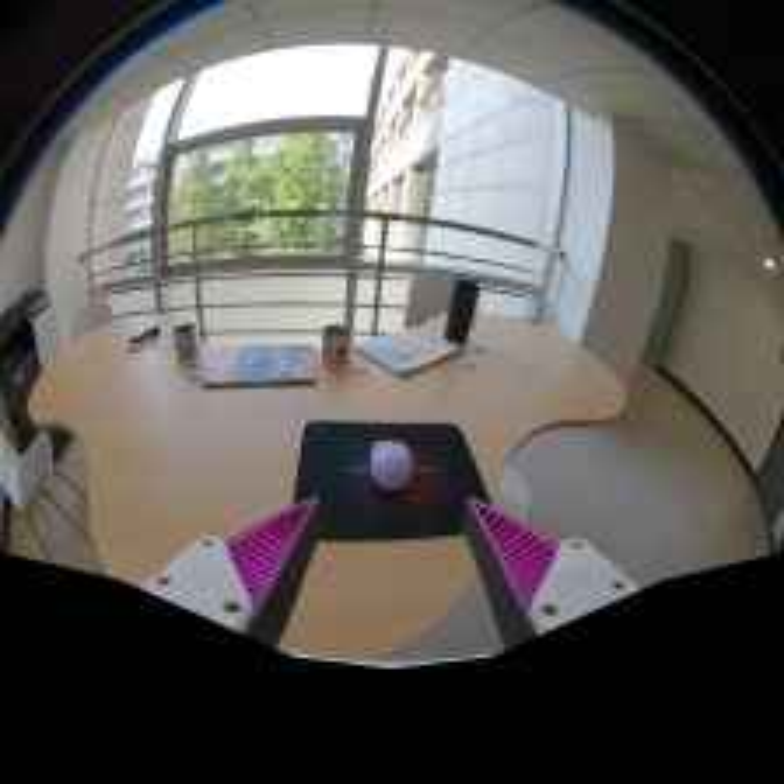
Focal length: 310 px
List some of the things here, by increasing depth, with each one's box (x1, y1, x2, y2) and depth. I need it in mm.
- white computer mouse: [371, 441, 413, 490]; 442 mm
- black mouse pad: [294, 420, 490, 539]; 496 mm
- tin can: [175, 322, 200, 368]; 696 mm
- open magazine: [203, 346, 318, 388]; 702 mm
- tin can: [322, 326, 354, 364]; 724 mm
- open magazine: [354, 329, 462, 374]; 883 mm
- black cylindrical speaker: [444, 280, 480, 343]; 905 mm
- white chair: [402, 273, 455, 329]; 1626 mm

